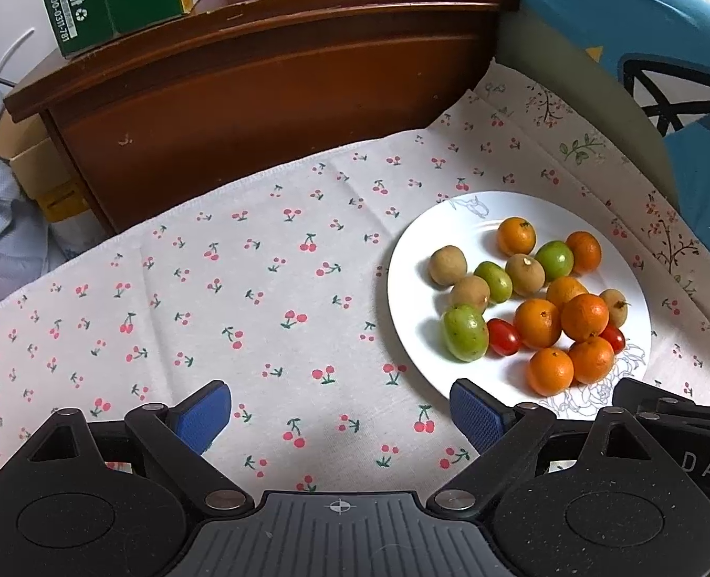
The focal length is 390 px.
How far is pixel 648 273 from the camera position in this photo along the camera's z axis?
25.5cm

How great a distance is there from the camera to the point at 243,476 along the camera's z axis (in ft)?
0.668

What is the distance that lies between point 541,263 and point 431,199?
0.115m

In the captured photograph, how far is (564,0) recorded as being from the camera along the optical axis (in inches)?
9.25

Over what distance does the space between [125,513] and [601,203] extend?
35.7 centimetres

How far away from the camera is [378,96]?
364mm

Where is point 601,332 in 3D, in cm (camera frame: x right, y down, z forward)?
(16.5, 2.9, 22.4)

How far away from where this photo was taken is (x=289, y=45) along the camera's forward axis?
292 mm

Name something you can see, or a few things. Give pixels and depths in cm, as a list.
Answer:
- dark wooden cabinet [256, 64]: 29.7 cm
- cloth [235, 295]: 27.8 cm
- white plate [416, 253]: 28.3 cm

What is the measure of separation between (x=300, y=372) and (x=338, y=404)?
3.2 centimetres

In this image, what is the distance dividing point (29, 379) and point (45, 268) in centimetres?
34.0

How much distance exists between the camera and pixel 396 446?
8.45 inches

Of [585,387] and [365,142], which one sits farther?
[365,142]

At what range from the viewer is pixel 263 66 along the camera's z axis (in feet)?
0.987

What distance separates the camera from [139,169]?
336 mm

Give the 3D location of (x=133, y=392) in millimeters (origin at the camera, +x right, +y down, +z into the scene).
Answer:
(-152, 72, 233)

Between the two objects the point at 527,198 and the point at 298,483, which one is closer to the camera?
the point at 298,483

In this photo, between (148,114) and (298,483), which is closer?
(298,483)
